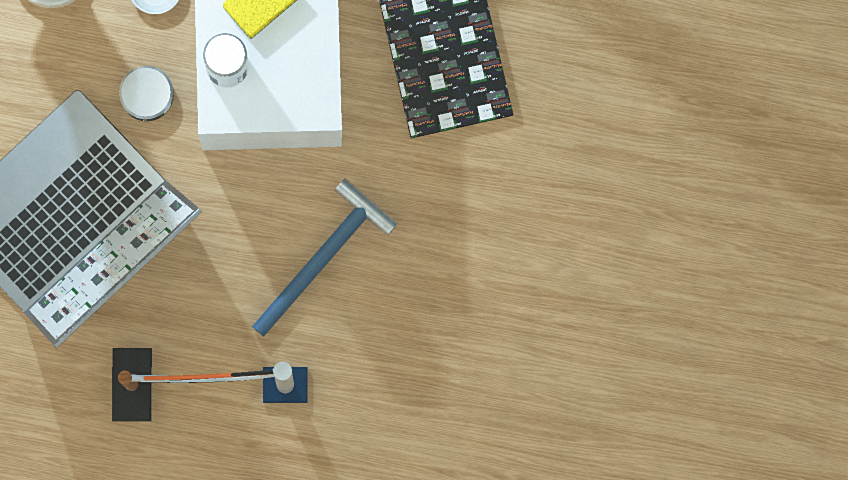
Straight-line distance, the hammer at (327, 251) to pixel (336, 235)?
=> 3 cm
I'd like the distance from the camera to the laptop at (79, 217).
=> 548 cm
Estimate the true distance between pixel (358, 303) and the laptop at (79, 217).
=> 46 cm
Range to pixel (336, 235)?
=> 548 cm
How far from the camera would you say the can at (226, 60) is?
=> 520 cm
Estimate depth: the hammer at (327, 251).
=> 548 cm
